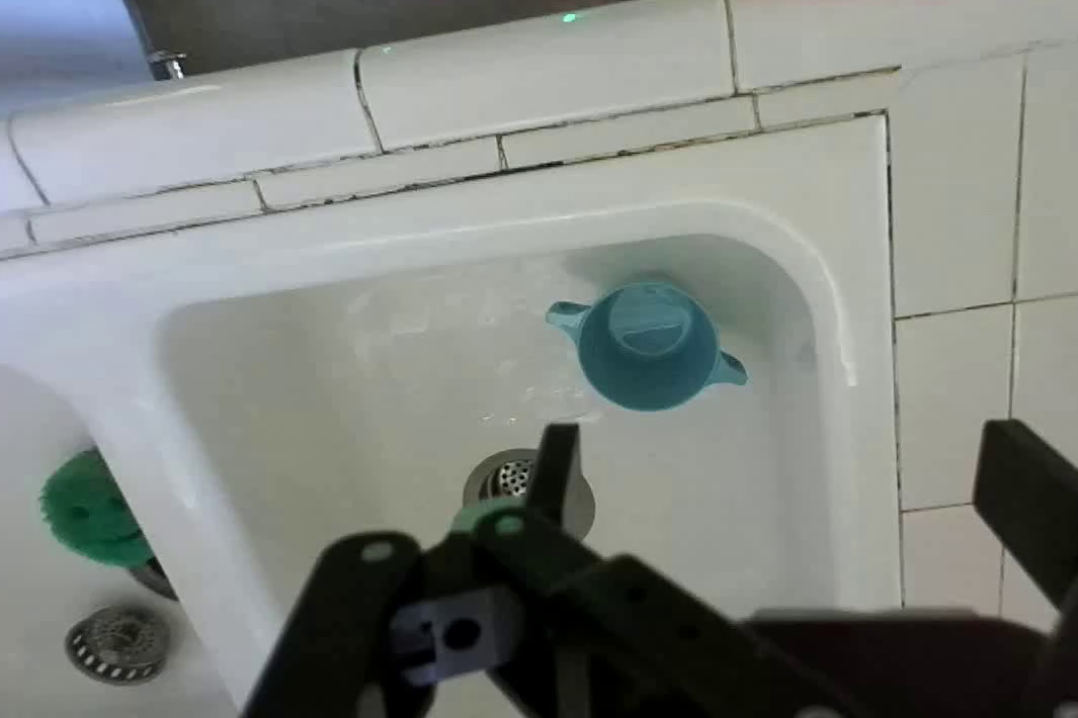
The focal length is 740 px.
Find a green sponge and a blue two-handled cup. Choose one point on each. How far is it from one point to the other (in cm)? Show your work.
Green sponge: at (93, 511), depth ≈ 60.0 cm
Blue two-handled cup: at (649, 364), depth ≈ 54.9 cm
Offset in the image plane ≈ 46.4 cm
Depth offset = 60.0 − 54.9 = 5.1 cm
Straight-line distance = √(offset in the image plane² + depth offset²) = √(46.4² + 5.1²) = 46.7 cm
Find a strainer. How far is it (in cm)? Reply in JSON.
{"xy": [114, 645], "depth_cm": 66.6}
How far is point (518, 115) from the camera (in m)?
0.322
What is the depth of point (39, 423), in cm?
59.8
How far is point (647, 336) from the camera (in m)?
0.548
